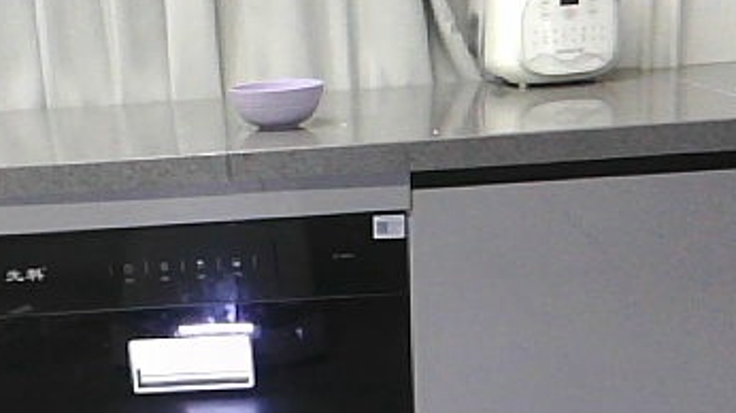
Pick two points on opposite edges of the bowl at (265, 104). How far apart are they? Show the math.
True size ≈ 11.3 cm
Edge pixels: (232, 104), (315, 104)
Size in pixels = 315 - 232 = 83 px
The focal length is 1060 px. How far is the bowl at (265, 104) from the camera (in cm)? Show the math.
Depth = focal length × true size / size in pixels = 1060 × 11.3 / 83 = 144.3 cm
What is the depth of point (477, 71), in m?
1.893
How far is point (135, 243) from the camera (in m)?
1.363
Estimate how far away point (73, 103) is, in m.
1.933
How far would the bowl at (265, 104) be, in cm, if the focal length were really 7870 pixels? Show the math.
Depth = focal length × true size / size in pixels = 7870 × 11.3 / 83 = 1071.5 cm
